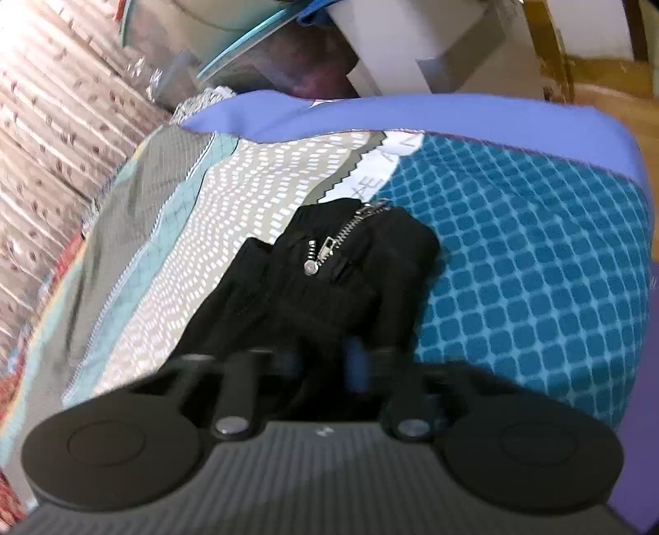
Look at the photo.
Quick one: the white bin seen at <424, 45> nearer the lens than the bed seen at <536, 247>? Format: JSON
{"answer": false}
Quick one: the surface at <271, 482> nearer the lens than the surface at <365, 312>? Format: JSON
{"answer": true}
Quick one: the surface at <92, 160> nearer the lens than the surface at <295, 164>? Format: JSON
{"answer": false}
